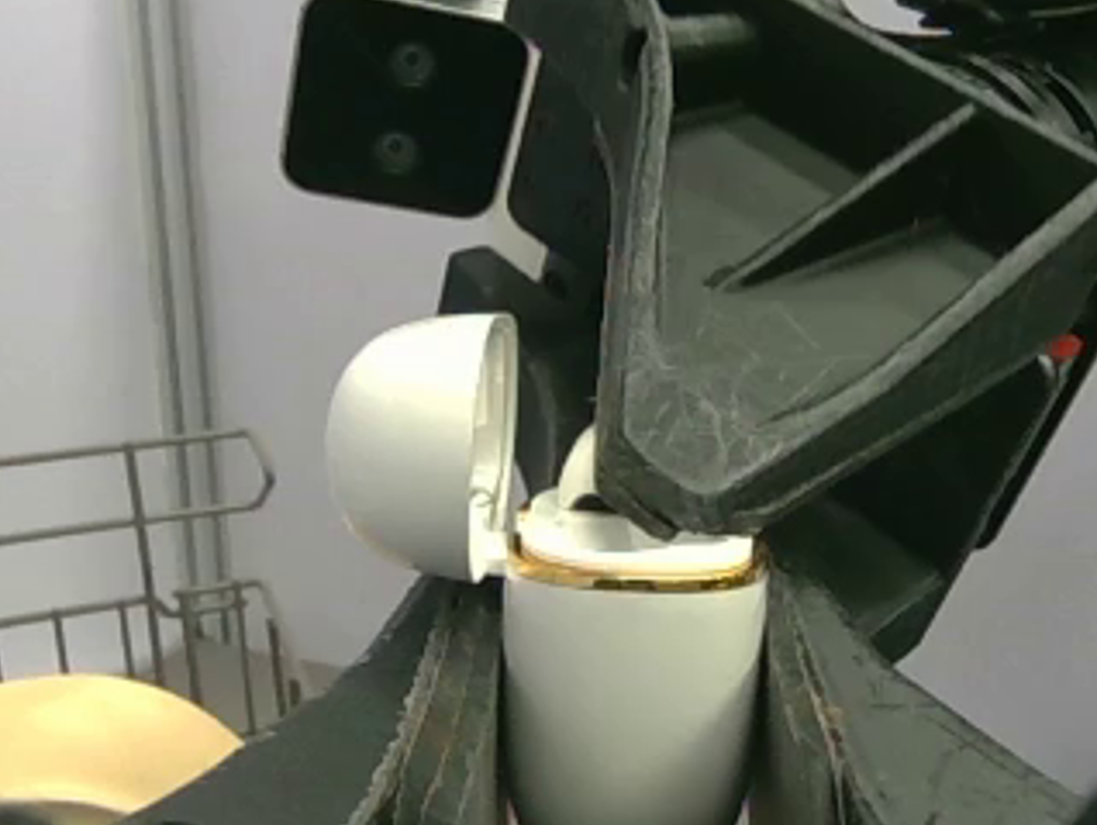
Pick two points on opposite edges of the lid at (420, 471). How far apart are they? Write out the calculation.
Real size ≈ 2.1 cm
Endpoints: (420, 322), (420, 567)
Size in the image = 567 - 322 = 245 px
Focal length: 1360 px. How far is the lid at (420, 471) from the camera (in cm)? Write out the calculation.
Distance from the camera = focal length * real size / size in the image = 1360 * 2.1 / 245 = 11.7 cm
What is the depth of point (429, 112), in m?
0.251
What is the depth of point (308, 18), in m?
0.239
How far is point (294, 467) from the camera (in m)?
0.982
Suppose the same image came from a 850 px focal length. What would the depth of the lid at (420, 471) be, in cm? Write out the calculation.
Distance from the camera = focal length * real size / size in the image = 850 * 2.1 / 245 = 7.3 cm
